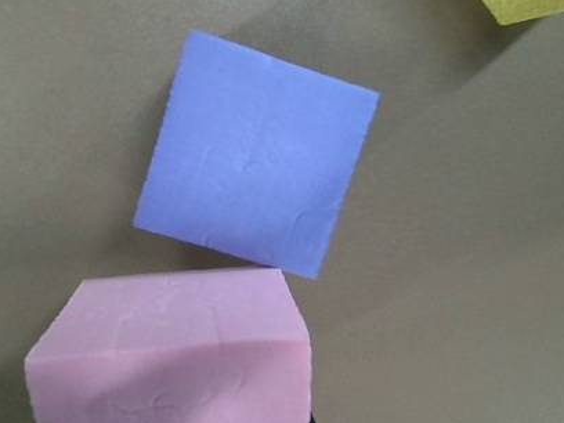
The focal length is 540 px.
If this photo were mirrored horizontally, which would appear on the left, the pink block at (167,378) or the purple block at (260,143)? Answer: the purple block
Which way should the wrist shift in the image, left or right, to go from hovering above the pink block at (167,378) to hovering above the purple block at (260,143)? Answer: right
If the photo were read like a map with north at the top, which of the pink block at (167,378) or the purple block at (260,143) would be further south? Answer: the pink block
